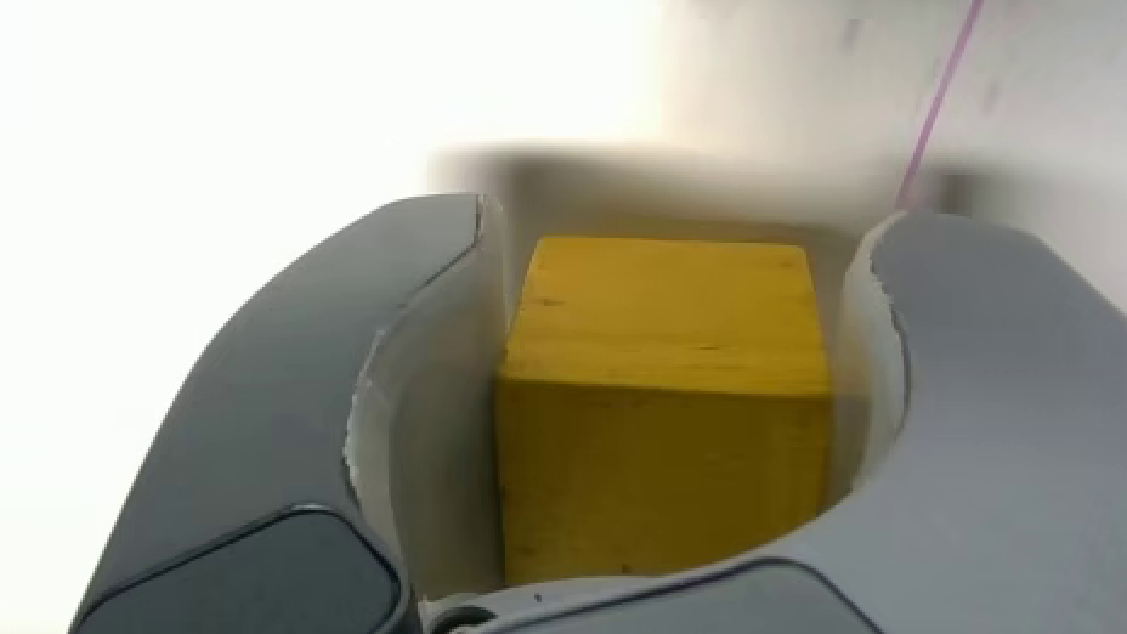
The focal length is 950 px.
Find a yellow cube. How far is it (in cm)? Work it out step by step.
Location: (664, 411)
Endpoints: (496, 411), (829, 411)
Apparent size = 829 - 496 = 333 px
Physical size ~ 3.9 cm
Depth = focal length * physical size / apparent size = 950 * 3.9 / 333 = 11.1 cm
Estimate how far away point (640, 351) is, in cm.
11.7
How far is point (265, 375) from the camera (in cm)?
8.8
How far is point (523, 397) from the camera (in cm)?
11.4
